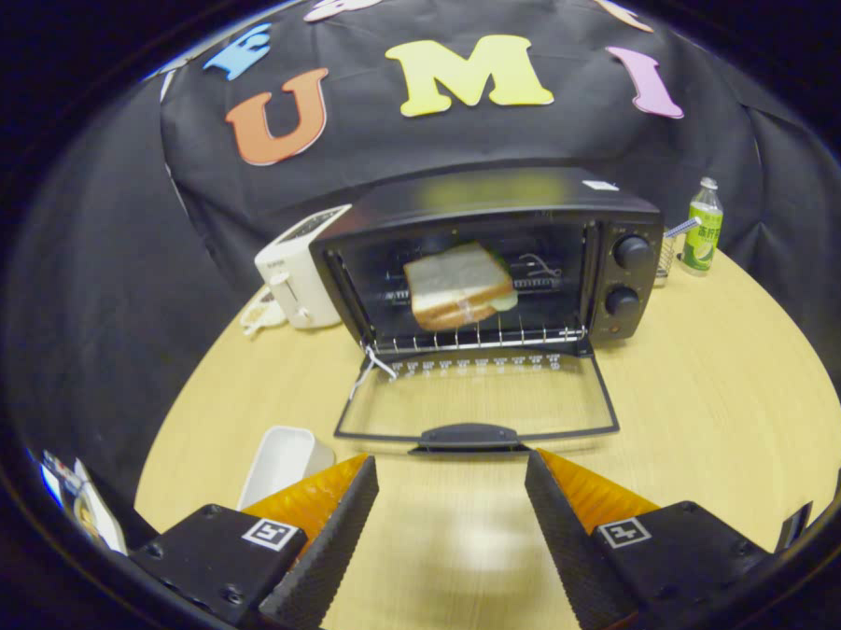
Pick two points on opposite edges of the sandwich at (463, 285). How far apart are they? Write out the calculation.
Physical size: about 9.6 cm
Edge pixels: (411, 302), (507, 272)
Size in pixels = sqrt((507 - 411)^2 + (302 - 272)^2) = 101 px
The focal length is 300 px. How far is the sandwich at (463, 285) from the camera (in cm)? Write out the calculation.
Depth = focal length * physical size / size in pixels = 300 * 9.6 / 101 = 28.5 cm
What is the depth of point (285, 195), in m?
0.54
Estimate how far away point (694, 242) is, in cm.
33.2
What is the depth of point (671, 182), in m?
0.50
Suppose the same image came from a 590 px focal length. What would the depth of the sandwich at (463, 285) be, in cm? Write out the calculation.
Depth = focal length * physical size / size in pixels = 590 * 9.6 / 101 = 56.1 cm
